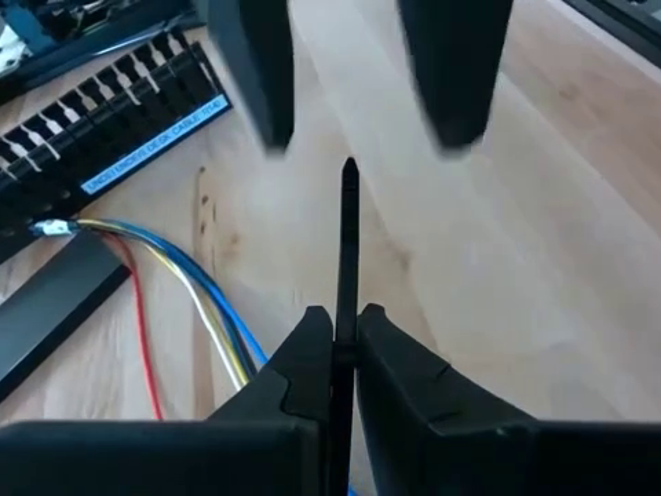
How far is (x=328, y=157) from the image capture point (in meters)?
0.24

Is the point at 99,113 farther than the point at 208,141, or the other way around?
the point at 208,141

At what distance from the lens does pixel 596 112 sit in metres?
0.21

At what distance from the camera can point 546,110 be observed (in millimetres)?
218

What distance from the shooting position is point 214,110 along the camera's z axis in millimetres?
291

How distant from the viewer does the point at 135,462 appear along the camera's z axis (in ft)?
0.11

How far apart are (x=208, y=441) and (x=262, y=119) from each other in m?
0.06

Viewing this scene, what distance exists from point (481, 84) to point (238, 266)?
6.20 inches

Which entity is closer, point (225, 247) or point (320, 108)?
point (225, 247)

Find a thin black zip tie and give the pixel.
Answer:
[346,248]

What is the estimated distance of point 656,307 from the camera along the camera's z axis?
0.16 meters

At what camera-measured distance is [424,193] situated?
0.21 m

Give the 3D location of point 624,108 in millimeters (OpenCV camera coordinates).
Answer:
(129, -62, 206)

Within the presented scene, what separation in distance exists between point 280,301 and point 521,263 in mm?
100

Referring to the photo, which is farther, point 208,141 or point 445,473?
point 208,141

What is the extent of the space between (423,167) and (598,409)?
4.87 inches

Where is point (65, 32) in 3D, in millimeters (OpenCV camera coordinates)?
(-255, -207, 408)

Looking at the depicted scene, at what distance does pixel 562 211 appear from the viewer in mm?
186
